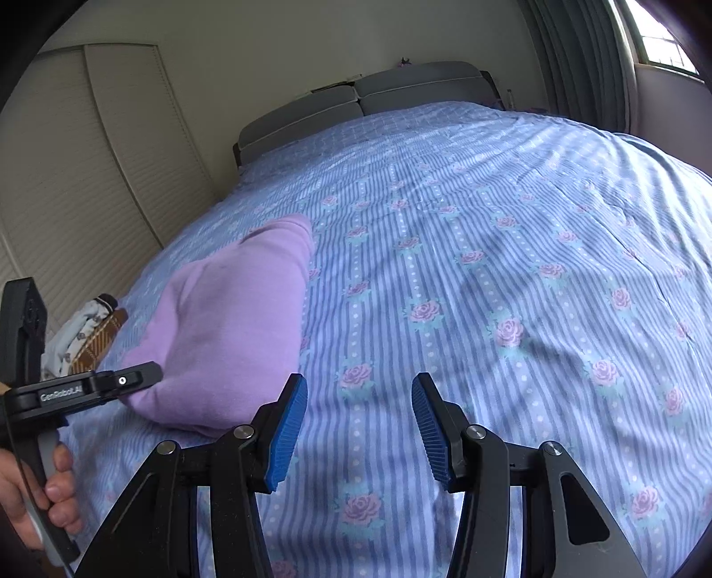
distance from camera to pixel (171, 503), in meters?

0.042 meters.

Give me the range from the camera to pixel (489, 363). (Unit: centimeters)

14.7 centimeters.

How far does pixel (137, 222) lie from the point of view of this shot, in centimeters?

117.1 centimeters.

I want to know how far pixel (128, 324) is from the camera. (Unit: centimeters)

39.2 centimeters.

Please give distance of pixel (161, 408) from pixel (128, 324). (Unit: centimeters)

39.6 centimeters.

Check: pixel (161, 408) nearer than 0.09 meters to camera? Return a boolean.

False

